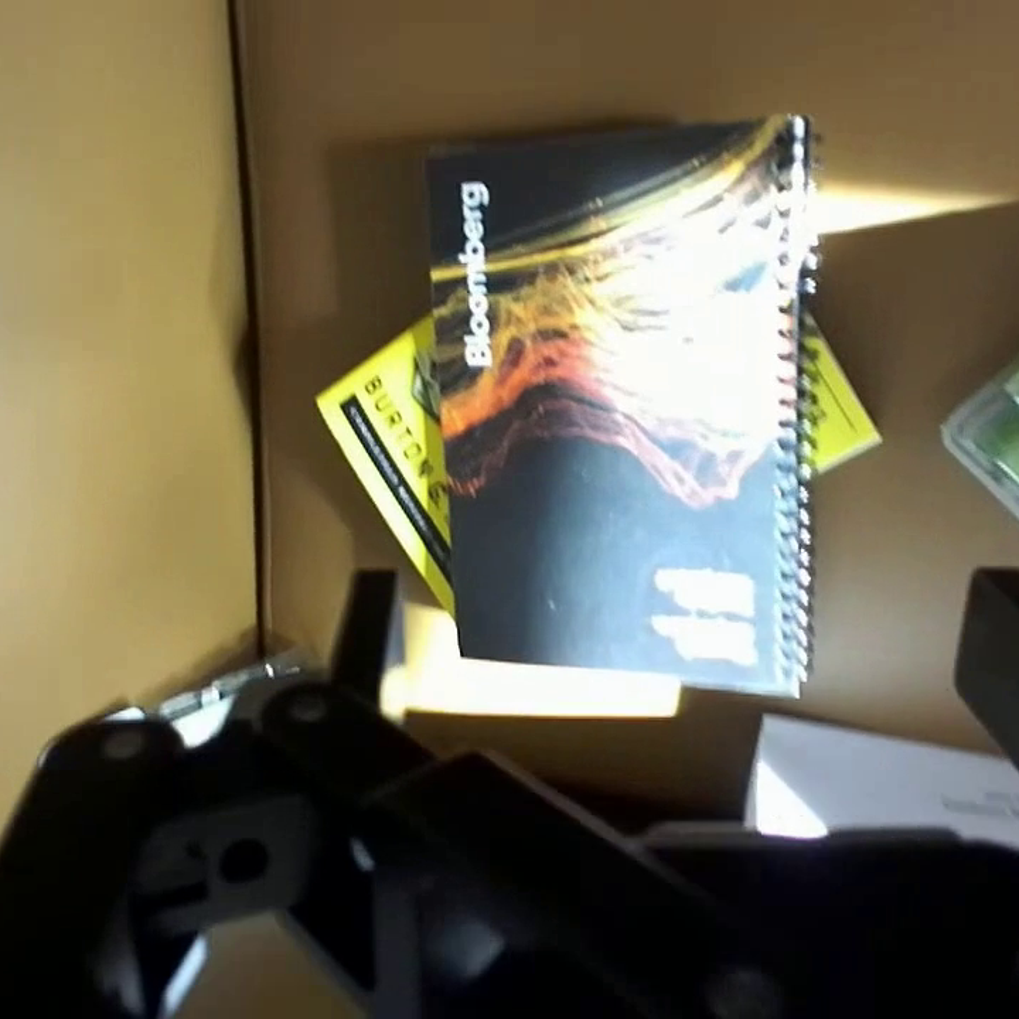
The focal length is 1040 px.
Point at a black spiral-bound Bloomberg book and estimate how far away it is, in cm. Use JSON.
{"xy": [624, 242], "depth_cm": 40.7}
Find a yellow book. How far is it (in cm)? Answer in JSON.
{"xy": [380, 408], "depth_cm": 47.2}
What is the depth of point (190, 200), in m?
0.52
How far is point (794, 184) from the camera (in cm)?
37.9
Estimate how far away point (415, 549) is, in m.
0.48
